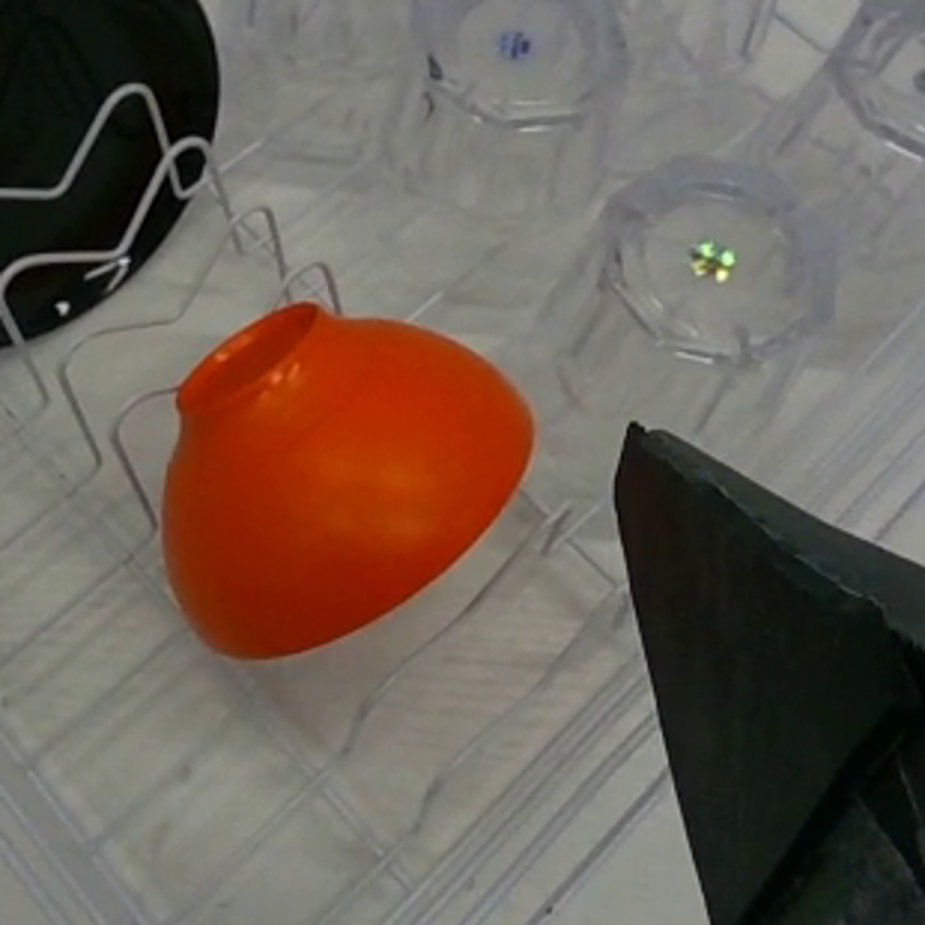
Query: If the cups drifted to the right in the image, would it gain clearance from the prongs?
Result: yes
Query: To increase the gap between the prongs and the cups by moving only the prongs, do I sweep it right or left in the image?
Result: left
